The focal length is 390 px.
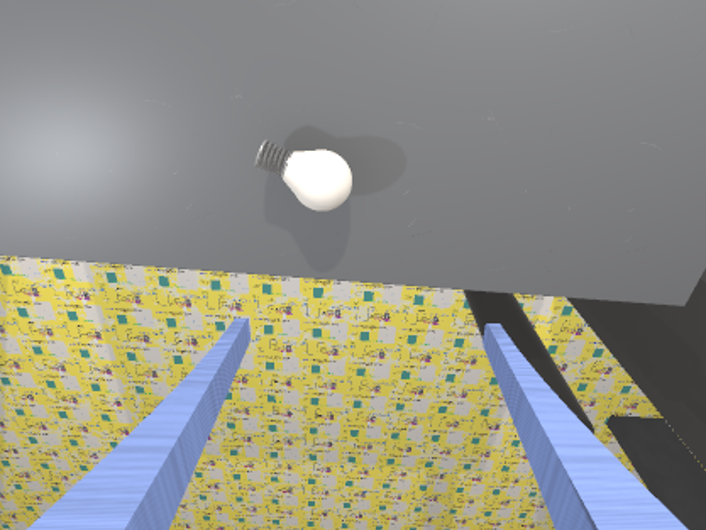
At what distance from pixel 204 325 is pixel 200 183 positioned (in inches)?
39.59

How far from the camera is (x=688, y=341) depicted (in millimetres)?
696

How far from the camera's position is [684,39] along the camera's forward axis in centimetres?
31.0

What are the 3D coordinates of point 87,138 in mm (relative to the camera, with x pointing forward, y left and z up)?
(366, 245, 117)

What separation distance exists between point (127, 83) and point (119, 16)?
5.1cm

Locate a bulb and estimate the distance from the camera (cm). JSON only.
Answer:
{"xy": [308, 175], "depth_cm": 32.5}

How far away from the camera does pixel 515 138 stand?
352mm

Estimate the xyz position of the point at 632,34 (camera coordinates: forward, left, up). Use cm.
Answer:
(30.9, -22.8, 18.8)

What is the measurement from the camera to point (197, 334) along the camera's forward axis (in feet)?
4.293

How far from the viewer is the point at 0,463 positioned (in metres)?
1.663

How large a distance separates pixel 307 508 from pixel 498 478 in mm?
839

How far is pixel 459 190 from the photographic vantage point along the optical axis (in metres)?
0.377

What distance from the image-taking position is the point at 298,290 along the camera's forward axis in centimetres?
121.3

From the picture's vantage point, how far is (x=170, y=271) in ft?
3.925
